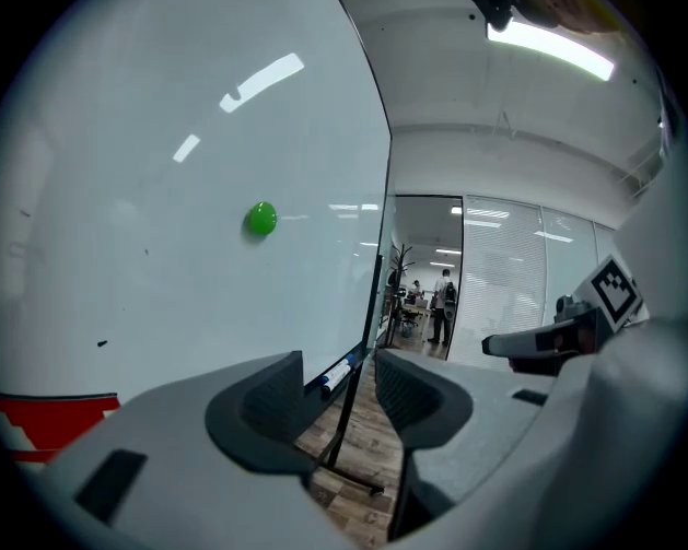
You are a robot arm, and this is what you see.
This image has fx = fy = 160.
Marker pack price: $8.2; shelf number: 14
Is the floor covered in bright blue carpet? No, it has a brown wood-look floor.
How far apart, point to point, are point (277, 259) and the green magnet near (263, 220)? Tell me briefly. Estimated: 5cm.
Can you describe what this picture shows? A gripper's two jaws are in front of a whiteboard with a round green magnet on it, with an office and a standing person visible through a doorway in the background.
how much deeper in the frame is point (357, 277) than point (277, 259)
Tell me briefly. Close to 24cm.
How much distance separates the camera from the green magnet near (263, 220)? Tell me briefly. Approximately 14cm.
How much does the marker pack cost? The marker pack costs $8.2.
